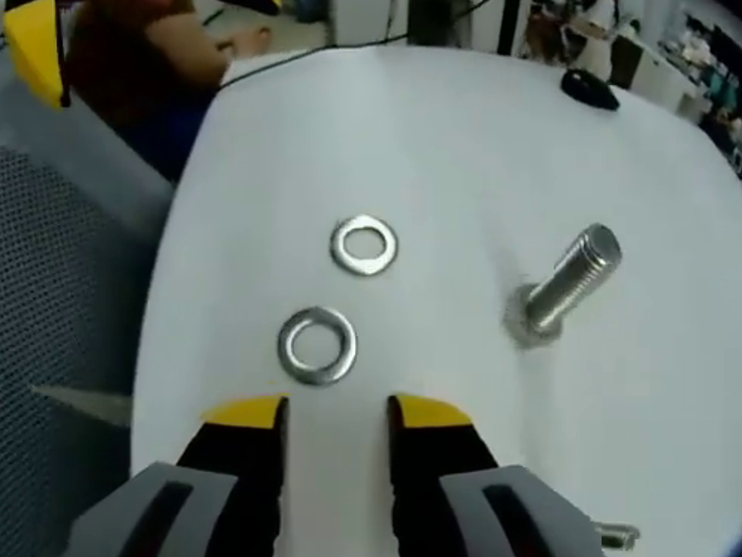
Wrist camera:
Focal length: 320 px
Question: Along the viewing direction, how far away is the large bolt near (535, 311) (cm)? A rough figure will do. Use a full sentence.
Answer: From where the picture was taken, the large bolt near (535, 311) is about 12 cm away.

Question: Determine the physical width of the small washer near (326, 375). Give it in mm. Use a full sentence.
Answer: For the small washer near (326, 375), the width is 35 mm.

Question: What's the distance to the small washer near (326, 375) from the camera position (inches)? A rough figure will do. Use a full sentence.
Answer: Relative to the camera, the small washer near (326, 375) sits at a depth of 5 in.

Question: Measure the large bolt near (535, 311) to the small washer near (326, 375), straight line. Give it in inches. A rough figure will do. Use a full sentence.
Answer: In the real scene, the large bolt near (535, 311) and the small washer near (326, 375) are separated by 4 in, point to point.

